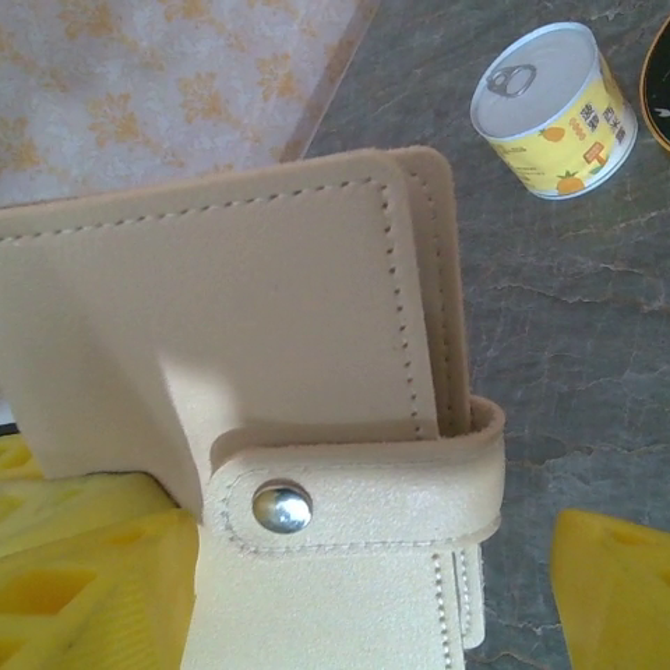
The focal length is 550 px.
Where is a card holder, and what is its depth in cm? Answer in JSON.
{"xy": [231, 335], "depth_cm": 8.1}
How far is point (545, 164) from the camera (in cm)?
30.6
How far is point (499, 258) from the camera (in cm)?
34.8
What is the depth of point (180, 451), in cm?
9.2
